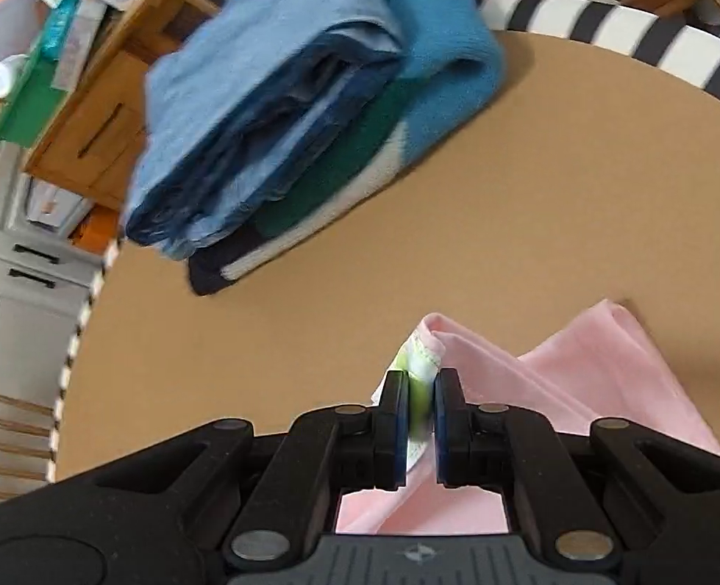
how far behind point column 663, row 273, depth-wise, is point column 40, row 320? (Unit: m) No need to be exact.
1.04
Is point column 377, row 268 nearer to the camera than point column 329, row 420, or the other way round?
point column 329, row 420
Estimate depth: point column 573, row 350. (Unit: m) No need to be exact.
0.21
